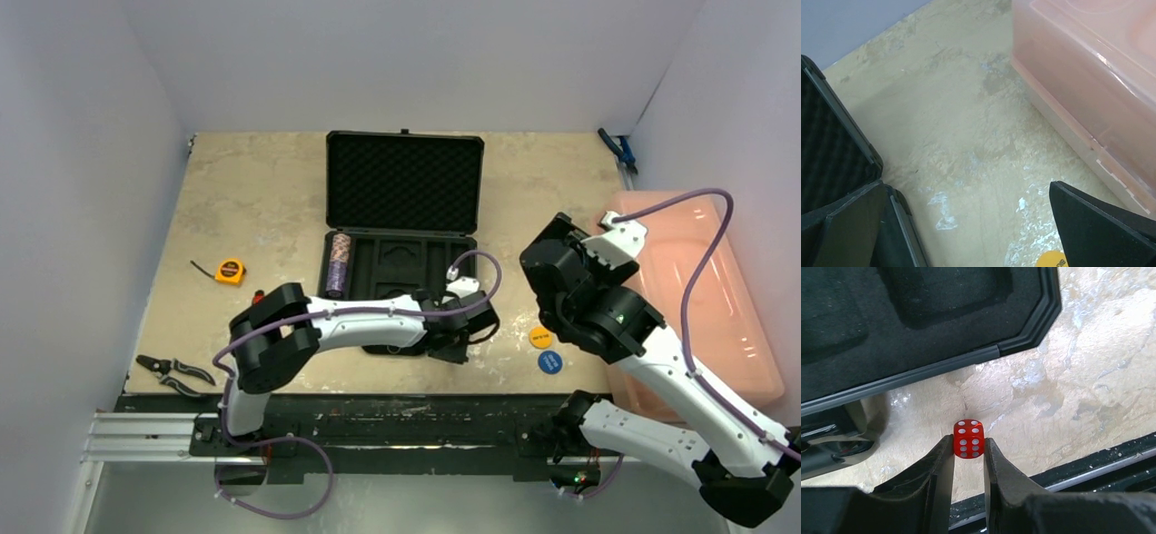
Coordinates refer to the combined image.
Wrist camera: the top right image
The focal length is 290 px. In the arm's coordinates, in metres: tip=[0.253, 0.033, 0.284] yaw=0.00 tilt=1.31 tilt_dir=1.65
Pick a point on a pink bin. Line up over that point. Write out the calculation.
Pink bin: at (1136, 53)
Where the gripper would land: (1029, 252)
Error right in the picture ≈ 0.124 m
Error up in the picture ≈ 0.114 m
Picture right, in the arm's axes = (cos(yaw), sin(yaw)) = (cos(0.00), sin(0.00)) = (1.000, 0.000)
Picture up, in the arm's axes = (-sin(yaw), cos(yaw)) = (0.000, 1.000)
Move = error right * picture right + error up * picture up = 0.124 * (1.000, 0.000) + 0.114 * (0.000, 1.000) = (0.124, 0.114) m
New position = tip + move = (0.253, 0.033) + (0.124, 0.114) = (0.377, 0.147) m
Length of the move = sqrt(0.124^2 + 0.114^2) = 0.168 m
Lined up before moving (within 0.02 m)? 0.168 >= 0.02, so no
